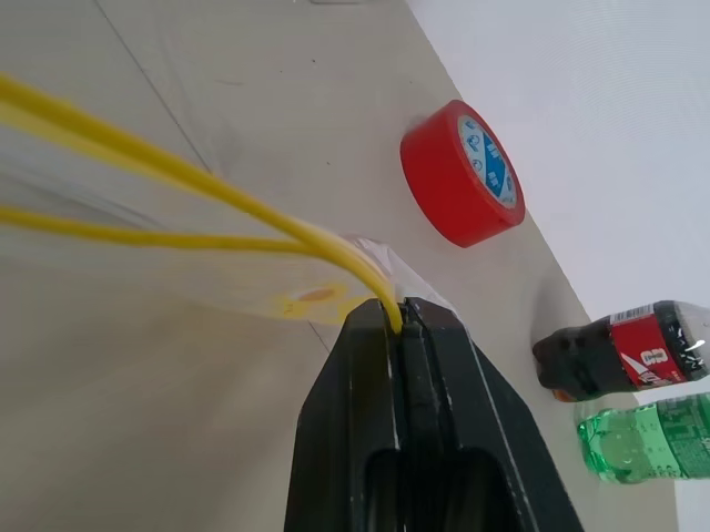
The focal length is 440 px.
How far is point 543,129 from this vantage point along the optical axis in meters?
0.506

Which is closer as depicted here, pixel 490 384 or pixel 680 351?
pixel 490 384

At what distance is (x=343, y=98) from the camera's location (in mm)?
317

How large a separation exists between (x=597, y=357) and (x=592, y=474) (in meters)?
0.121

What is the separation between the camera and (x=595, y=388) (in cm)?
34.5

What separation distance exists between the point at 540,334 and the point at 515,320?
0.168 ft

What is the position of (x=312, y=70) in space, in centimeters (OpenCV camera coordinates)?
(-2.4, -13.4, 29.9)

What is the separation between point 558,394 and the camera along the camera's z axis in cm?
37.1

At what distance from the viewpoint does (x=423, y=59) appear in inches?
18.86

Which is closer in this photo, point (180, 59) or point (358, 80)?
point (180, 59)

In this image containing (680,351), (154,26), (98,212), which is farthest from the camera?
(680,351)

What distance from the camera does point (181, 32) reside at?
0.218 m

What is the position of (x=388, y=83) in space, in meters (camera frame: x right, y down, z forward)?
(0.036, -0.160, 0.385)

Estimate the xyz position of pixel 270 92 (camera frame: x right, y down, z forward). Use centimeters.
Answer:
(-4.5, -10.0, 25.4)

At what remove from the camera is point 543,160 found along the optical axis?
0.516 meters

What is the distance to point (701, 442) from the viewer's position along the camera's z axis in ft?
1.036

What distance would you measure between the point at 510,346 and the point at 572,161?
271 mm

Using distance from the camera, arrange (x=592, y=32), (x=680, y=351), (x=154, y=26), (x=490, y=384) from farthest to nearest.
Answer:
(x=592, y=32) > (x=680, y=351) > (x=154, y=26) > (x=490, y=384)

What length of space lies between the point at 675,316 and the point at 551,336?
0.094 metres

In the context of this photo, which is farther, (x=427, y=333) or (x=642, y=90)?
(x=642, y=90)

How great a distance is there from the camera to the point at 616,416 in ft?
1.222

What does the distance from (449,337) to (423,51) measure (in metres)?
0.491

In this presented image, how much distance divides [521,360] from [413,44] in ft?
1.130
